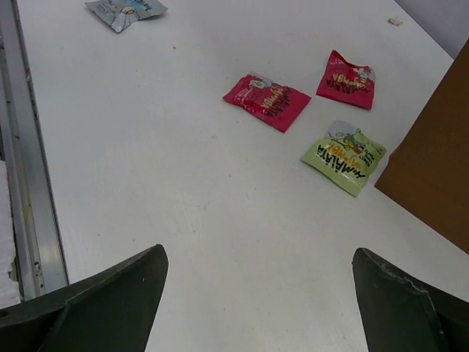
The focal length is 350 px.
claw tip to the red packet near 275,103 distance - 16 inches
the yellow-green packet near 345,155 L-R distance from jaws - right 4 inches
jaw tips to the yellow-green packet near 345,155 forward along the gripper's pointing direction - 11 inches
